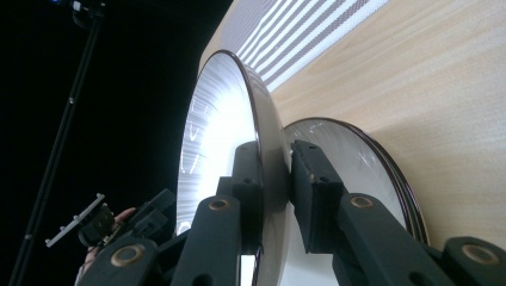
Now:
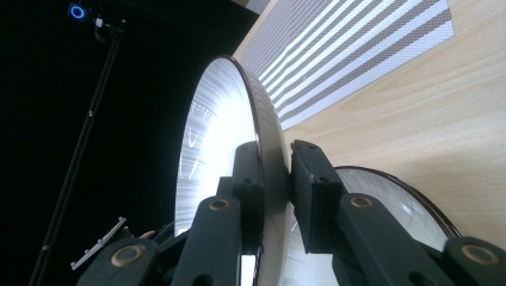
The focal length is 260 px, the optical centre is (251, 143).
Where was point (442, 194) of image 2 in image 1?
[392, 140]
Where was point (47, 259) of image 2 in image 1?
[30, 247]
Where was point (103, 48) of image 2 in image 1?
[82, 32]
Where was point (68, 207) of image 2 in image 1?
[51, 196]
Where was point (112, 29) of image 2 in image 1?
[91, 12]
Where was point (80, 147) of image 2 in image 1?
[61, 134]
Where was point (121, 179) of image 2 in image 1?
[105, 167]
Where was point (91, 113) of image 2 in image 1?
[71, 100]
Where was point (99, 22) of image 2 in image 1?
[77, 5]
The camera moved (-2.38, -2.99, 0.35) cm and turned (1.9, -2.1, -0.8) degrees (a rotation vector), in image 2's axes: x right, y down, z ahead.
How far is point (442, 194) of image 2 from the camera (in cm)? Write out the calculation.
In image 1: (392, 140)
Lens distortion: small
Without the rotation = (392, 140) rotated by (-1.9, 2.1, 0.8) degrees = (405, 151)
Shift in y = 151 - 194 = -43 px
Pixels from centre = 151 - 143 = 8 px
Depth = (focal length * move down - pixels from centre * move ahead) / shift = (260 * (-2.99) - 8 * 0.35) / (-43) = (-777.4 - 2.8) / (-43) = -780.2 / (-43) = 18.1 cm
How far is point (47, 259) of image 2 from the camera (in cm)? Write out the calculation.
In image 1: (30, 247)
Lens distortion: small
Without the rotation = (30, 247) rotated by (-1.9, 2.1, 0.8) degrees = (42, 251)
Shift in y = 251 - 259 = -8 px, too small to triangulate
Depth by eye ~ 115.8 cm
